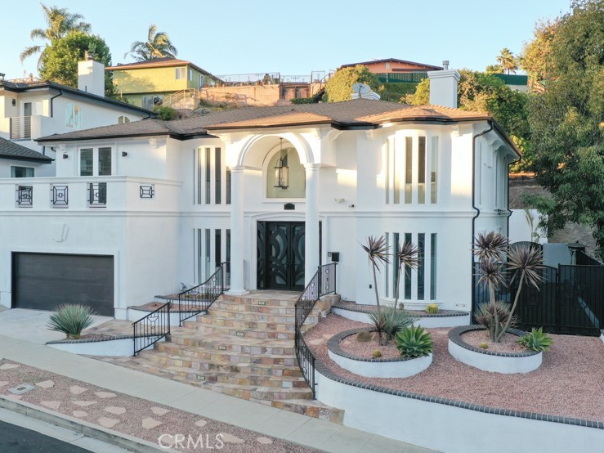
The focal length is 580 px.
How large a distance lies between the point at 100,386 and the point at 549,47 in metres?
25.3

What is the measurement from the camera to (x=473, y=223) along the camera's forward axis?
16472mm

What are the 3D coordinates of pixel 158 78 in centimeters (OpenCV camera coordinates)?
(-1294, -1326, 5190)

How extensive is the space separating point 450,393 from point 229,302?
24.4 ft

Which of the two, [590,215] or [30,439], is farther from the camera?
[590,215]

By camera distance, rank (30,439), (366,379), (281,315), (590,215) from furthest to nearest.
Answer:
(590,215)
(281,315)
(366,379)
(30,439)

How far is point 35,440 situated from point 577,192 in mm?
20251

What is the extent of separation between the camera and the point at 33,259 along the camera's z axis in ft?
62.3

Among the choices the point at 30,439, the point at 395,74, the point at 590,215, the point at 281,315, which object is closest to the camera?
the point at 30,439

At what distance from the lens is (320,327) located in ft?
50.7

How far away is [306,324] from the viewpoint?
15.3 metres

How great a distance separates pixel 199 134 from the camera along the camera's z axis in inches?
753

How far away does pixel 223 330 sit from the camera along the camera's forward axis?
50.2 feet

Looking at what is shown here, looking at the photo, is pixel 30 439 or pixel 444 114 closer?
pixel 30 439

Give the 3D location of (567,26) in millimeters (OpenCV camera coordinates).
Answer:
(10327, -7792, 23432)

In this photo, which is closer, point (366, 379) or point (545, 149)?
point (366, 379)

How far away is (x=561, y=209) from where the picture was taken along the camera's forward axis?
23209 millimetres

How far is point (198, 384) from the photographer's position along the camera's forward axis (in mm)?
12749

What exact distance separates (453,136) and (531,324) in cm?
545

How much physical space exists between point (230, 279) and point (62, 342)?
19.2 feet

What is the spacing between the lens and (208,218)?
19553 millimetres

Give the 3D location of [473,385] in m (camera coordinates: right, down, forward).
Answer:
(3.36, 3.12, 11.71)

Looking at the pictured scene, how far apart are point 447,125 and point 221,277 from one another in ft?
27.3
